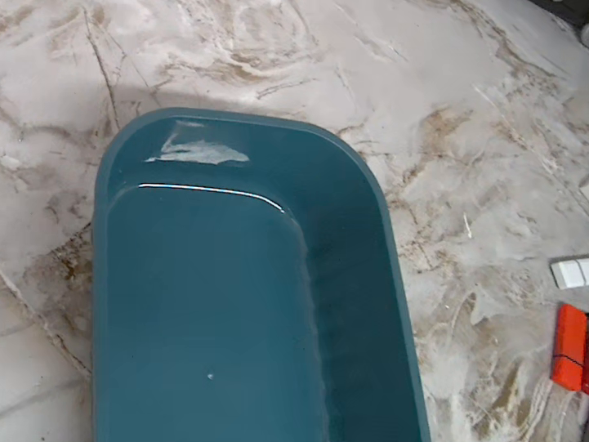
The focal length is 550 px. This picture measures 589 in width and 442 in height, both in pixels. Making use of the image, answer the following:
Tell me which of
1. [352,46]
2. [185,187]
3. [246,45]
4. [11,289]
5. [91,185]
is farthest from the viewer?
[352,46]

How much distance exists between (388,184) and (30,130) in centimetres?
25.0

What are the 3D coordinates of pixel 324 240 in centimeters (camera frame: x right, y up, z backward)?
(1.3, -1.1, -36.5)

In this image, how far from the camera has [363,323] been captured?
13.45 inches

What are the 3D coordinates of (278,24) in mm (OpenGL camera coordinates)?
(-15, 135, -420)

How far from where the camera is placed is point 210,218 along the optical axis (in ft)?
1.118

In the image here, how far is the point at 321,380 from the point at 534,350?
17.0cm

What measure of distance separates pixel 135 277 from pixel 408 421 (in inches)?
6.14

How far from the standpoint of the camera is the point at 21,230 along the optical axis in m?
0.278

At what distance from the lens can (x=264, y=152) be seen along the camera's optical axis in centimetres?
33.7

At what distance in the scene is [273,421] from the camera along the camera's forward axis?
1.073 ft

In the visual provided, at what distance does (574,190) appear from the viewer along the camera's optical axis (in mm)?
523

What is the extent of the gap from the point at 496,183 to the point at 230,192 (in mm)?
219

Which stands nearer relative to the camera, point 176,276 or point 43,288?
point 43,288

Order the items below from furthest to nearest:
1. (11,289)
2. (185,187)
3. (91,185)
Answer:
1. (185,187)
2. (91,185)
3. (11,289)

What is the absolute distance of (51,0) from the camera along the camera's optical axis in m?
0.327

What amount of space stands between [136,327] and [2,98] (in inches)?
5.90

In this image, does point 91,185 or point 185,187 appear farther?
point 185,187

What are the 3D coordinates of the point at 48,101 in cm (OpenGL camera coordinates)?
(-14.7, 6.9, -30.7)

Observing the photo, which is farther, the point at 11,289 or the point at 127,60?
the point at 127,60

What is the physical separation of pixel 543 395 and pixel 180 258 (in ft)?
0.864

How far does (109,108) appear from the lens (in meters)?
0.328

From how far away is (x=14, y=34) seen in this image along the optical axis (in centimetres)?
30.6
